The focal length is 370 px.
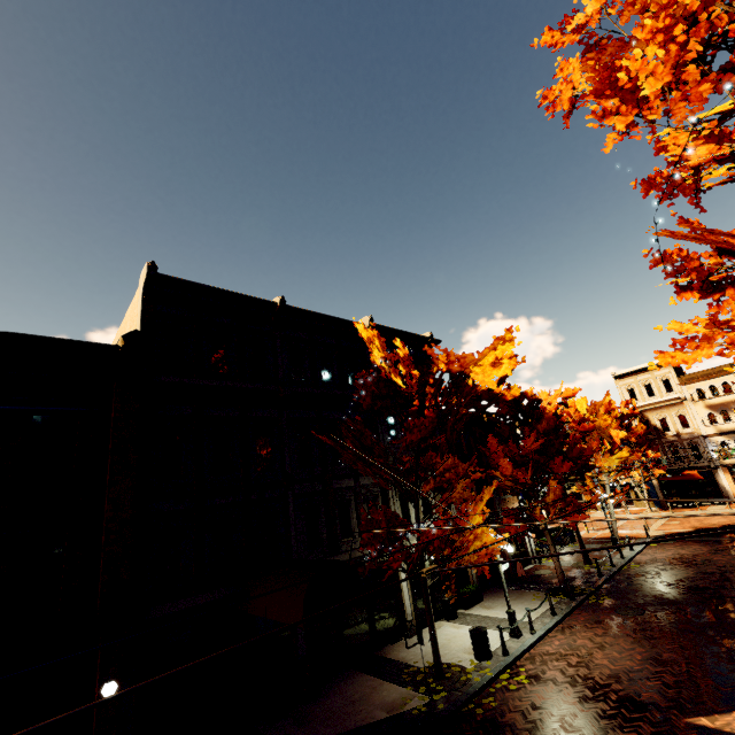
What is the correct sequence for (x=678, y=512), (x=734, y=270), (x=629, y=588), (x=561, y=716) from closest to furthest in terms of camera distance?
(x=734, y=270) → (x=561, y=716) → (x=629, y=588) → (x=678, y=512)

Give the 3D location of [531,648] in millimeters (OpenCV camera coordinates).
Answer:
(5713, 9801, 12828)

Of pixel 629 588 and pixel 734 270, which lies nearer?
pixel 734 270

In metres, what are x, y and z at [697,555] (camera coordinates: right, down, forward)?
(18.33, 10.43, 20.41)

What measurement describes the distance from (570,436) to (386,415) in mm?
15140

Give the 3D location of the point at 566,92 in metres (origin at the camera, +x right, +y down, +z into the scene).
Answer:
(5.63, -7.77, 10.38)

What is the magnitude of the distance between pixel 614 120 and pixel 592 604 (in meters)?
18.1

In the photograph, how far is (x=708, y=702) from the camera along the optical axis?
8875 mm

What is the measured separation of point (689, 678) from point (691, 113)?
1359cm

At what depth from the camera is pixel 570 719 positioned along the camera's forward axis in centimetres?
904

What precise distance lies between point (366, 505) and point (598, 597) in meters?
11.2

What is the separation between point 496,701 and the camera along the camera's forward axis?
33.6 ft

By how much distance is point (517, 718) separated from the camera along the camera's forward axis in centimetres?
938

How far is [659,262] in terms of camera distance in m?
9.41

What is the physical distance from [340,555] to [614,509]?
3958 centimetres

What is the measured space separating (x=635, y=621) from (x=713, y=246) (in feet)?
43.9

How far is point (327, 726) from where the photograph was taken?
10.0 metres

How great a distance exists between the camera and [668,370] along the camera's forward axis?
38.2 m

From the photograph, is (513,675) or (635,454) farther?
(635,454)

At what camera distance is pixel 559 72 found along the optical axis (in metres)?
10.7

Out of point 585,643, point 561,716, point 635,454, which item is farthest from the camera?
point 635,454

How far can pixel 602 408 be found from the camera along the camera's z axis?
996 inches

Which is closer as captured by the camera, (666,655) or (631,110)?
(631,110)
